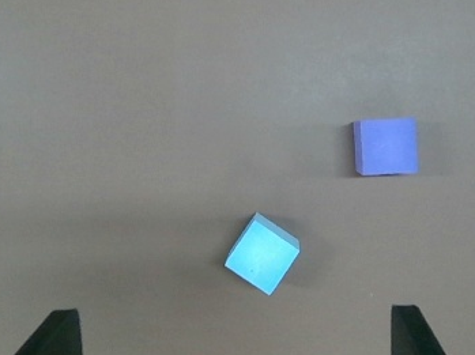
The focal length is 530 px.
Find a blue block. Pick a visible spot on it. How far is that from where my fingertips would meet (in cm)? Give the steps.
Where the fingertips would meet: at (236, 316), depth ≈ 16.4 cm
Blue block: at (263, 252), depth ≈ 56.9 cm
Forward = object depth - fingertip depth = 56.9 - 16.4 = 40.5 cm
Right of the fingertips ≈ 0.2 cm
Down from the fingertips ≈ 7.8 cm
Distance = sqrt(forward^2 + right^2 + down^2) = sqrt(40.5^2 + 0.2^2 + 7.8^2) = 41.2 cm
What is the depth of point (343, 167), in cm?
62.7
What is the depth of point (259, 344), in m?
0.62
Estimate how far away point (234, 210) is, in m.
0.63
